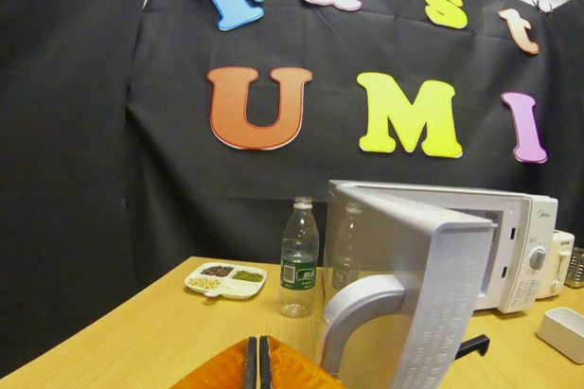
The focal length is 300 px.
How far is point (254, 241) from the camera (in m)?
0.84
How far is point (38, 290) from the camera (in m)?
0.54
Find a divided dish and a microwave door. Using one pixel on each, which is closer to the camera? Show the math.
Divided dish: at (226, 279), depth ~ 58.7 cm
Microwave door: at (425, 279), depth ~ 9.6 cm
Depths: 9.6 < 58.7
Closer: microwave door
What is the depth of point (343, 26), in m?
0.80
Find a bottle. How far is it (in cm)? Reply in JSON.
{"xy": [300, 256], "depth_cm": 46.1}
